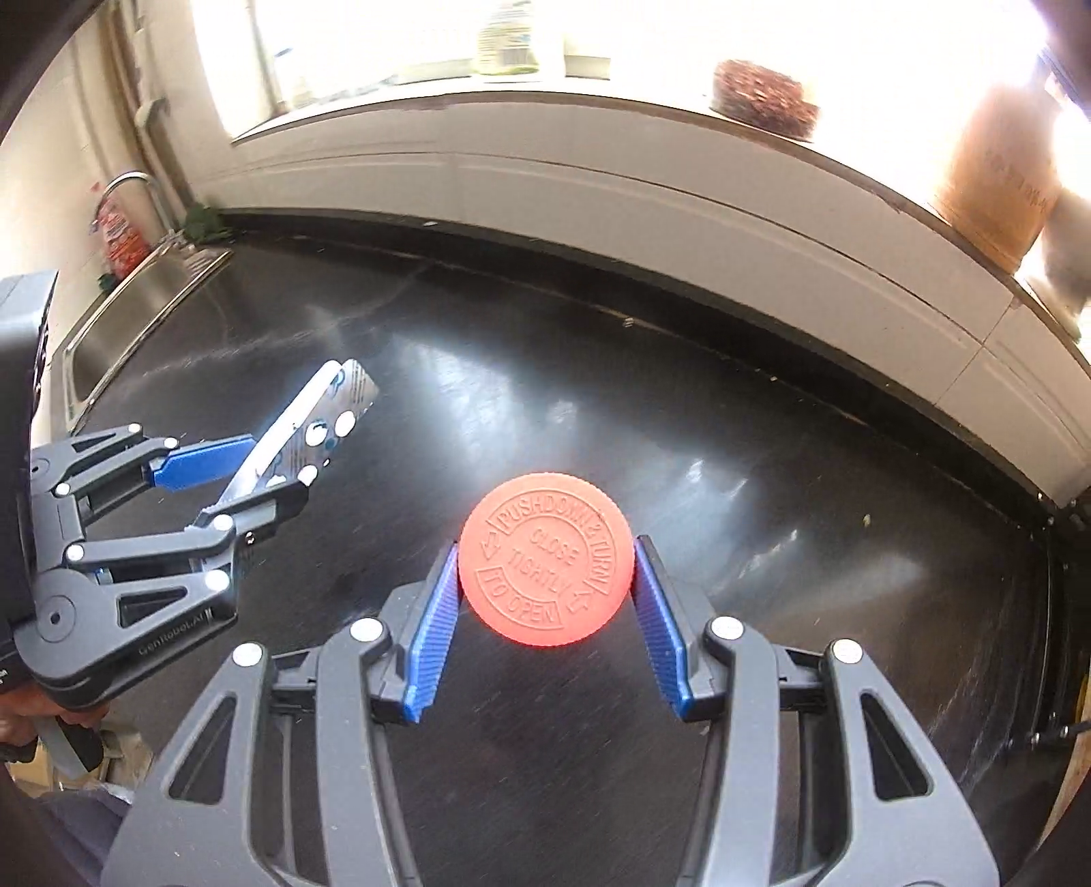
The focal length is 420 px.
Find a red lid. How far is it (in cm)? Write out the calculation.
Location: (547, 546)
Edge pixels: (458, 559), (633, 559)
Size in pixels = 633 - 458 = 175 px
Physical size: about 4.9 cm
Distance = focal length * physical size / size in pixels = 420 * 4.9 / 175 = 11.8 cm
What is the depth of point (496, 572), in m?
0.113
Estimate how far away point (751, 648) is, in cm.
6.8
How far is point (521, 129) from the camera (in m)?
0.245
